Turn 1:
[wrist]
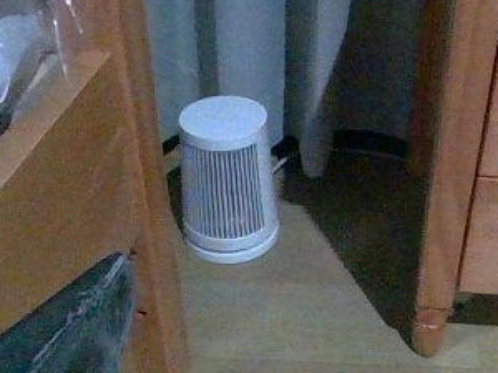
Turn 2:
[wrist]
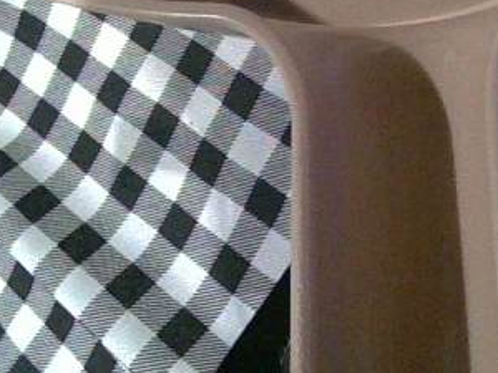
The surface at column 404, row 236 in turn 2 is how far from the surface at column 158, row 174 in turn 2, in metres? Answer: The distance is about 0.112 metres.
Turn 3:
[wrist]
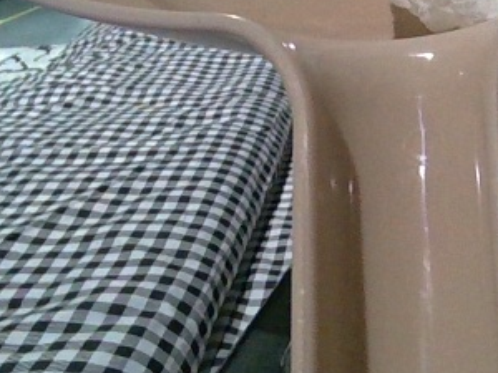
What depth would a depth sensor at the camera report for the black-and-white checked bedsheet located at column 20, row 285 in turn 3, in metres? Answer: That's 0.527 metres.
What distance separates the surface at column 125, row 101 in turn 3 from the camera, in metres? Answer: It's 0.919 metres away.
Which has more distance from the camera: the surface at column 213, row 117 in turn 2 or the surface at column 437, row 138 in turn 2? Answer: The surface at column 213, row 117 in turn 2 is more distant.
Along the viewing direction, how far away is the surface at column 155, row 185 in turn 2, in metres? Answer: It's 0.192 metres away.
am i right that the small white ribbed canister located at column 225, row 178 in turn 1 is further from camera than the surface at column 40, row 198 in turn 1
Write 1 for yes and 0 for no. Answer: 1
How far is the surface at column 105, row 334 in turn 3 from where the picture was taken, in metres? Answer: Looks like 0.449 metres.
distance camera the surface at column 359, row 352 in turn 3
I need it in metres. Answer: Estimated at 0.082 metres.
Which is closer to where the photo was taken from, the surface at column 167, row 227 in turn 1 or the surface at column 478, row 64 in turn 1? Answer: Should be the surface at column 478, row 64 in turn 1.
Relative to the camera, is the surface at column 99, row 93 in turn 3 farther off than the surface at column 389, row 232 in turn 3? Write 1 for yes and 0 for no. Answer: 1
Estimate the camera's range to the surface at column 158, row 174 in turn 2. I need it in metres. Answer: Roughly 0.191 metres.
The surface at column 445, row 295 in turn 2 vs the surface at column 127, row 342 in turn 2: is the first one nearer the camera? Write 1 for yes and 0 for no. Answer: 1
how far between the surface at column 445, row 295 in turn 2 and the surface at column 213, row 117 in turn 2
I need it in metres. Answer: approx 0.110 metres
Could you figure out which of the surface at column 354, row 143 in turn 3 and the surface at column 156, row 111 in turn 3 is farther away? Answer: the surface at column 156, row 111 in turn 3
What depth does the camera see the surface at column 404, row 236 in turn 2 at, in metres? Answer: 0.090 metres.
